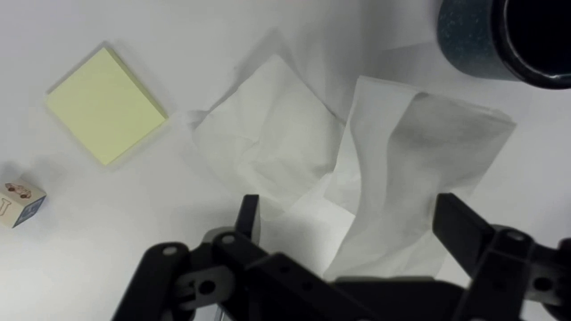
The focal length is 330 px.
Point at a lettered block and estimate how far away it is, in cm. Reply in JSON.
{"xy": [20, 203], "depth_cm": 30.6}
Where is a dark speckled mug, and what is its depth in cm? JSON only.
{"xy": [473, 49], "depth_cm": 23.4}
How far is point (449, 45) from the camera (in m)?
0.269
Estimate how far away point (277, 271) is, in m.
0.091
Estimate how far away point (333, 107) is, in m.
0.309
